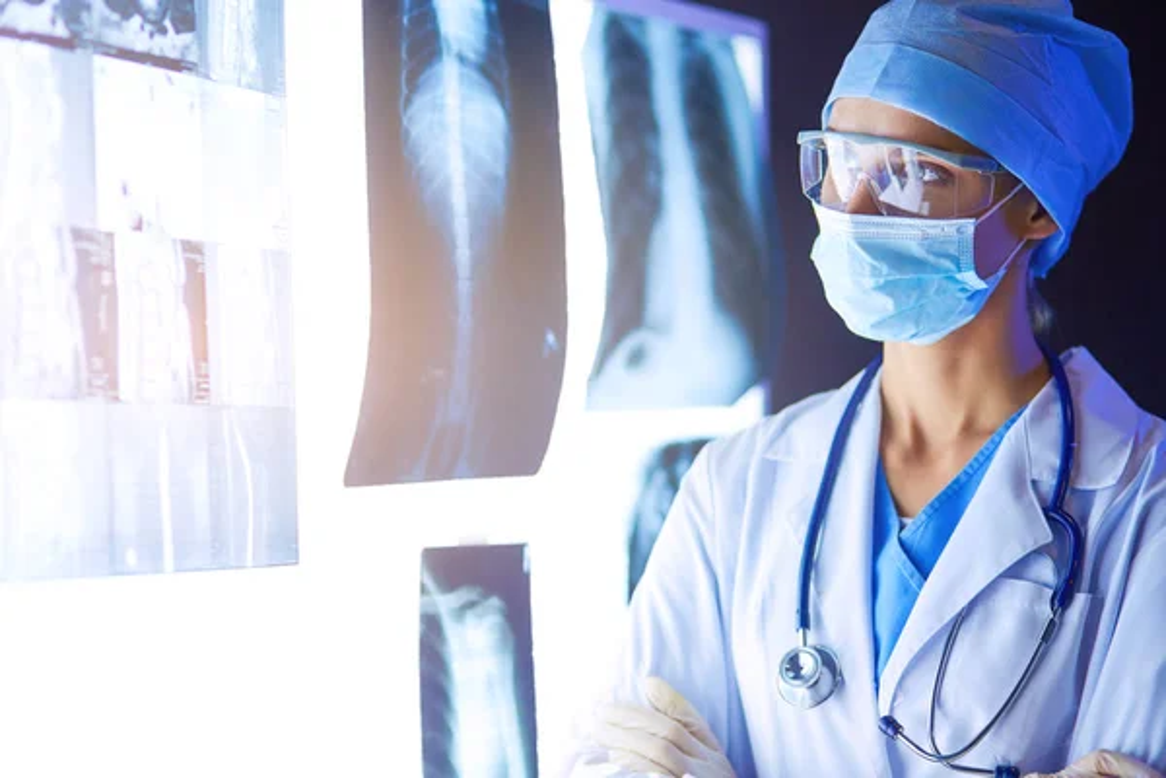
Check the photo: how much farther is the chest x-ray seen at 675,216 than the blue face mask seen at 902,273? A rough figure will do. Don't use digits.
Twenty-six centimetres.
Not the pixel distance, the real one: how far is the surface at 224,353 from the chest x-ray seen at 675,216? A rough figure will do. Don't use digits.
Forty-nine centimetres.
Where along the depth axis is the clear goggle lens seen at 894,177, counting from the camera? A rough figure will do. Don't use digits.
One hundred thirty-eight centimetres.
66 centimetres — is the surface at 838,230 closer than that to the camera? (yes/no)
No.
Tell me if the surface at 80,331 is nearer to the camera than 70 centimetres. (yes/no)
No.
